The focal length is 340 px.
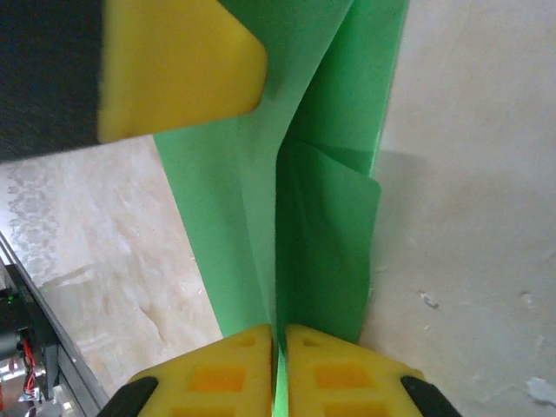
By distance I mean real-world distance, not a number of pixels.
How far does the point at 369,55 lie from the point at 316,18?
0.015 m

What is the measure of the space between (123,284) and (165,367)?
131 mm

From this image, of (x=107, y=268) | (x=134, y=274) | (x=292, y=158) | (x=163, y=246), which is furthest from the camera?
(x=107, y=268)

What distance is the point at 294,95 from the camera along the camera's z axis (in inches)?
3.27

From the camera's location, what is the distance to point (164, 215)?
0.474ft

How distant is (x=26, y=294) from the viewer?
0.370m

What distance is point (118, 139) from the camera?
6.1 centimetres

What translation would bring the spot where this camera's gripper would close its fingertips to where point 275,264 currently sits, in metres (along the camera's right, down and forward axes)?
(-0.001, -0.021, 0.002)

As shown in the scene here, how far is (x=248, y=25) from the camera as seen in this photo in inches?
3.54

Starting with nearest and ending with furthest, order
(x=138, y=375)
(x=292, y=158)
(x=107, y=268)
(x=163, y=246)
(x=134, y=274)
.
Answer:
(x=138, y=375) < (x=292, y=158) < (x=163, y=246) < (x=134, y=274) < (x=107, y=268)

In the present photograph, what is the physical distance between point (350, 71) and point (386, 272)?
45 mm

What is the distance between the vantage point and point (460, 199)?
0.064m

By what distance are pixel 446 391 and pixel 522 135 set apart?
5.2cm

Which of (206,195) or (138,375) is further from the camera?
(206,195)

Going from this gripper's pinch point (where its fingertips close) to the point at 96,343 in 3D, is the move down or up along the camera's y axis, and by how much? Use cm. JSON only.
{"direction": "down", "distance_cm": 5.2}

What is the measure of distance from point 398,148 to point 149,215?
118mm

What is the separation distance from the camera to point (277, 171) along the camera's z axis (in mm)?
91

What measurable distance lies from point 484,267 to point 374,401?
31 millimetres

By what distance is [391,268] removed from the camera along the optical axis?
0.248ft

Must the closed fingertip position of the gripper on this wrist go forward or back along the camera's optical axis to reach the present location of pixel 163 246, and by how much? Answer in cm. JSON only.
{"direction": "forward", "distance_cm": 5.5}

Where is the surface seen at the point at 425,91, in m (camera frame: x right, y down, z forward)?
(0.029, -0.024, 0.067)

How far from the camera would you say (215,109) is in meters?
0.074

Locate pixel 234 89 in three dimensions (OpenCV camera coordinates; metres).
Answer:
(-0.010, -0.027, 0.076)

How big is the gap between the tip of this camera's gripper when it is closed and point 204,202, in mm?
53

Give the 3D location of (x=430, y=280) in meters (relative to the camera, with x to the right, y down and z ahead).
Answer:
(0.031, 0.014, 0.070)

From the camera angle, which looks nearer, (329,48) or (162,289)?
(329,48)

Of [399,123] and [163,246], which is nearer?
[399,123]
